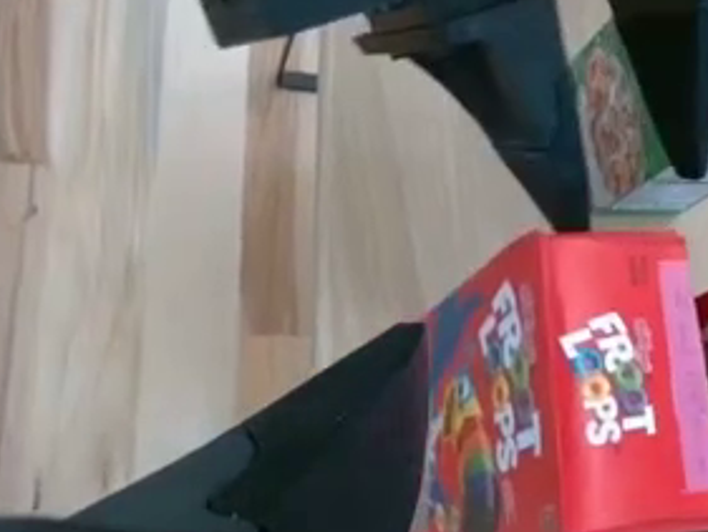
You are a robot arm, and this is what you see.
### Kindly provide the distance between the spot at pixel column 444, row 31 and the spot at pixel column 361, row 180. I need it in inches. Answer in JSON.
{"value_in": 5.7}

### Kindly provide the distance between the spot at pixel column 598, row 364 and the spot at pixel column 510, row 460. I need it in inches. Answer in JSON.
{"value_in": 1.4}

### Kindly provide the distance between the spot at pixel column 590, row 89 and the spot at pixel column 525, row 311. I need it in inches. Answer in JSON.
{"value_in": 6.8}

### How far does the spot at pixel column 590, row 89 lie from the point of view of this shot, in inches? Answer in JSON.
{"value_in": 12.8}

